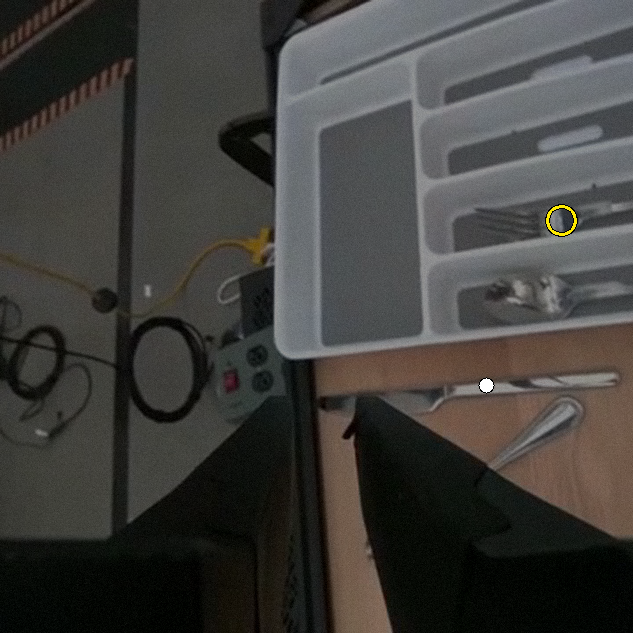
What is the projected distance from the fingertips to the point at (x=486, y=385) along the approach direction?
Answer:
about 273 mm
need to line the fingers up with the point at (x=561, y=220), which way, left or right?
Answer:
right
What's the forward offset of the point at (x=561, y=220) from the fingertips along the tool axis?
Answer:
about 304 mm
